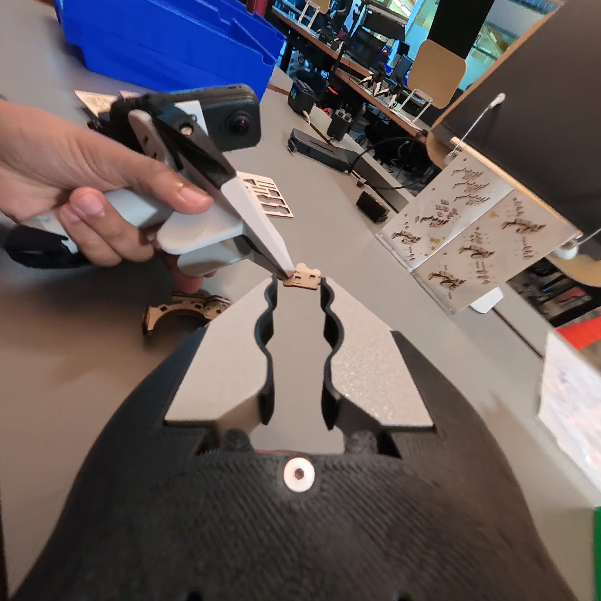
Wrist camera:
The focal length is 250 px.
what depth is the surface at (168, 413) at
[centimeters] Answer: 6.5cm
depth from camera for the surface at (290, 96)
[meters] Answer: 0.689m
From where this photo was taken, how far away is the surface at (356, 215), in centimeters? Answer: 44.8cm
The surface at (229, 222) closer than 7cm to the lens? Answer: no
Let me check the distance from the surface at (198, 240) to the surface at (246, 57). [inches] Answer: 18.0in
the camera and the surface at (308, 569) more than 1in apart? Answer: yes
